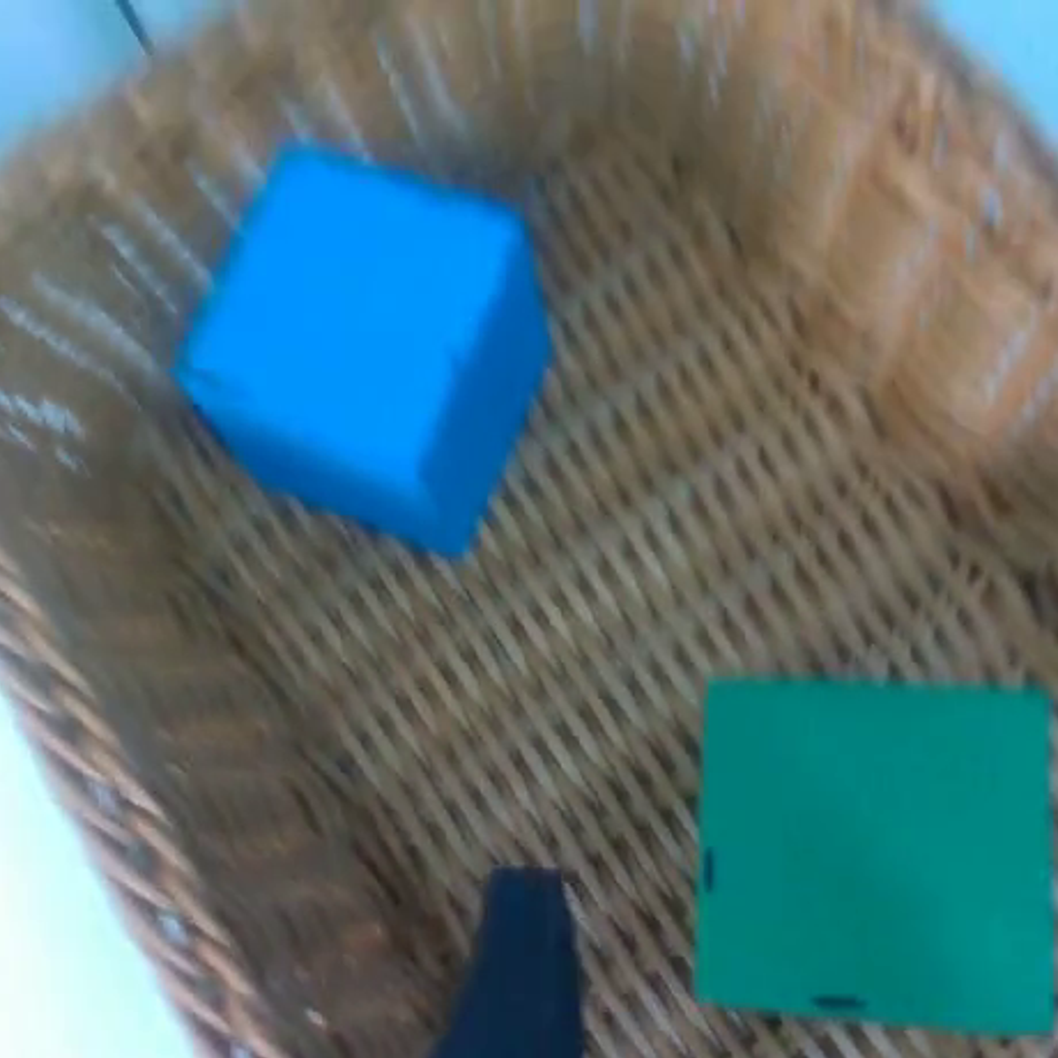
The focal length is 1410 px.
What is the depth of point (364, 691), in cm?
29.0
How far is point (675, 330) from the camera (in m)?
0.294
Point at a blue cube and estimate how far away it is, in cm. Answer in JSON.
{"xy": [364, 346], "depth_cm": 25.0}
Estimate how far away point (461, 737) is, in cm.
28.1
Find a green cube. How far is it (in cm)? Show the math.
Pixel: (875, 849)
Edge pixels: (874, 1022), (880, 684)
Size in pixels = √((880 − 874)² + (1022 − 684)²) = 338 px
True size ≈ 4.9 cm
Depth = focal length × true size ÷ size in pixels = 1410 × 4.9 ÷ 338 = 20.4 cm
